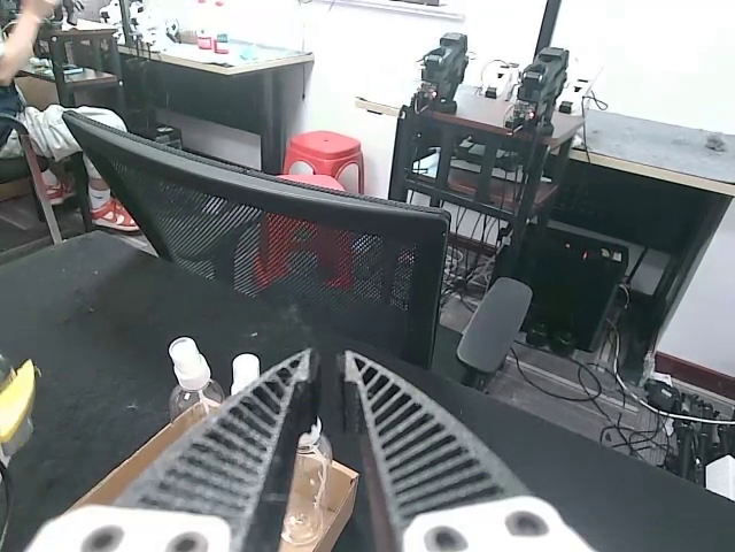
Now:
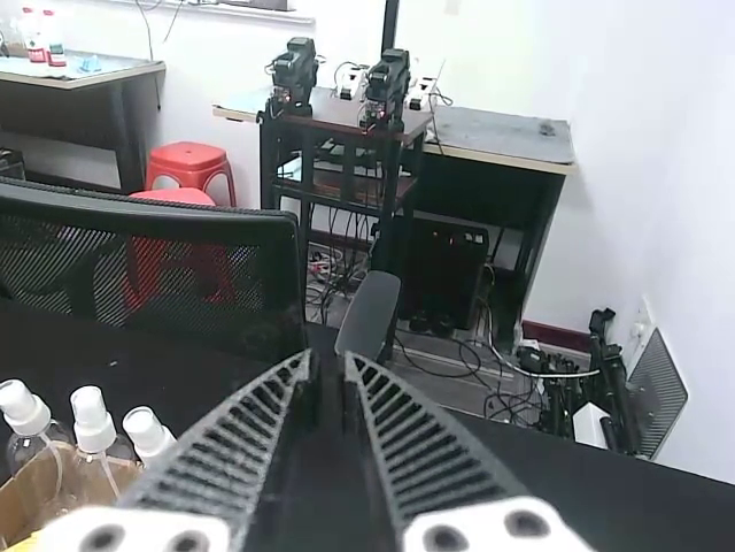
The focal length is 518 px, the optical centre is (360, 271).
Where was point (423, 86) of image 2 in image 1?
[576, 89]
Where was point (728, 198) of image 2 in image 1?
out of view
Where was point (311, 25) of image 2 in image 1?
[461, 21]
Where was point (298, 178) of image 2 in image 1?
[432, 175]
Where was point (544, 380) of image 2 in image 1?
[675, 420]
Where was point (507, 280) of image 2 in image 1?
[643, 304]
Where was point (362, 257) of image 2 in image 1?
[484, 261]
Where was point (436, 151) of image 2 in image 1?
[583, 158]
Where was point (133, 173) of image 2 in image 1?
[273, 156]
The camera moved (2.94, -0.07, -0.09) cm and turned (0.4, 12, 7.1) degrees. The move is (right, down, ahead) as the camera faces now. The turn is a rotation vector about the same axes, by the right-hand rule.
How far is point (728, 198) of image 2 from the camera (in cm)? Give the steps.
Match in image 1: out of view, so can't triangulate
Estimated depth: about 102.0 cm
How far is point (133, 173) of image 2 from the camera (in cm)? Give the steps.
Match in image 1: (273, 156)
Lens distortion: small
Without the rotation = (273, 156) rotated by (-0.4, -12, -7.1) degrees = (141, 172)
Disparity in x = 141 - 133 = 8 px, too small to triangulate
Estimated depth: about 201.1 cm
